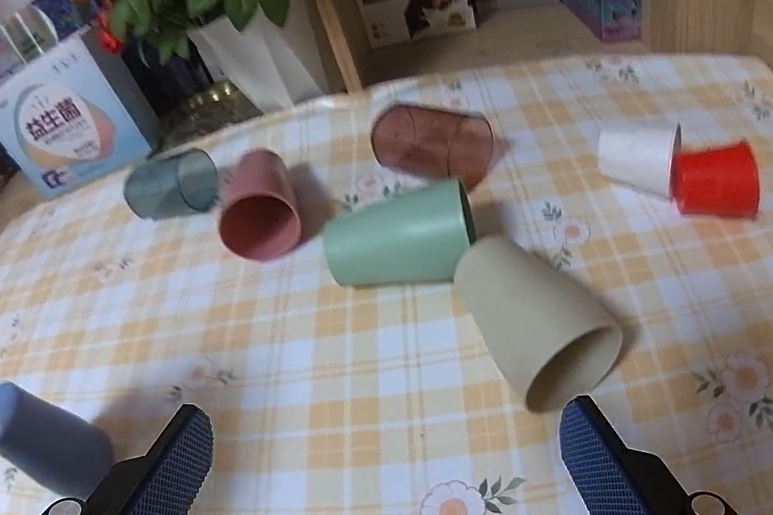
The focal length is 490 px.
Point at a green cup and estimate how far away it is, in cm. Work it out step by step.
Position in the image: (409, 238)
Edge pixels: (329, 267), (472, 223)
Span in pixels = sqrt((472 - 329)**2 + (267 - 223)**2) = 150 px
Real span ~ 10.3 cm
Depth = focal length * real span / span in pixels = 490 * 10.3 / 150 = 33.6 cm
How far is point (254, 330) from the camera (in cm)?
36.9
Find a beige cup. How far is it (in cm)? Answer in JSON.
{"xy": [549, 334], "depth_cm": 23.3}
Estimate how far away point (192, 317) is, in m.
0.396
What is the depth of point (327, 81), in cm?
55.4
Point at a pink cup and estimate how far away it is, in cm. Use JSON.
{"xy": [260, 220], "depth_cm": 42.4}
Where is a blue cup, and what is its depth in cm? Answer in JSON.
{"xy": [64, 451], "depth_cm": 27.9}
